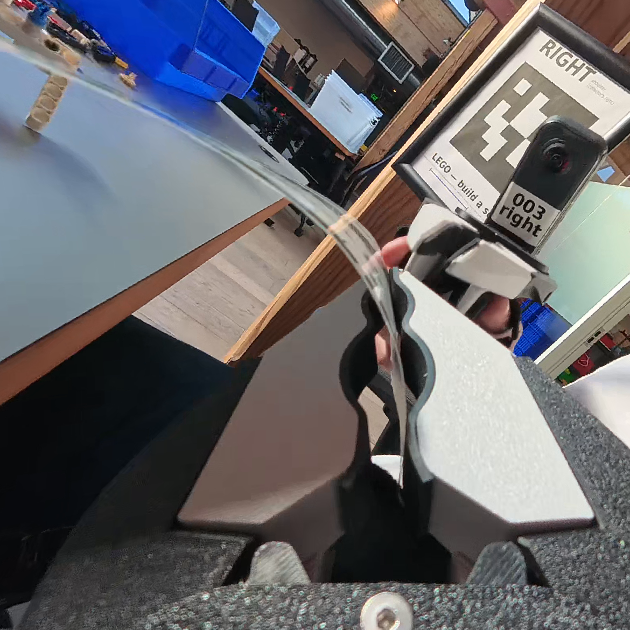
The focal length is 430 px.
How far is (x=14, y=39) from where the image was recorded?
8.91 inches

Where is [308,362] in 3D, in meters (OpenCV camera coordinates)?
(0.000, 0.010, 0.096)

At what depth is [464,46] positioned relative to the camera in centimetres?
471.8

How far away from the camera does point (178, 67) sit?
0.478m

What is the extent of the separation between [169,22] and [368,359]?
0.482 meters

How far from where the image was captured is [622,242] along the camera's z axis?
89.46 inches

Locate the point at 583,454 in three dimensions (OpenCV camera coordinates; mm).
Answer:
(46, 24, 67)

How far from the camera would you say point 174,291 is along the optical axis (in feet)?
5.620

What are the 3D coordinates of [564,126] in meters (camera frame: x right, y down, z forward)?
(0.152, -0.114, 0.239)

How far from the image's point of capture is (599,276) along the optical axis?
227.0cm

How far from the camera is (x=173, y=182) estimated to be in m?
0.299

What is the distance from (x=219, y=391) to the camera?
0.092 m

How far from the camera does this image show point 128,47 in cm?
47.7
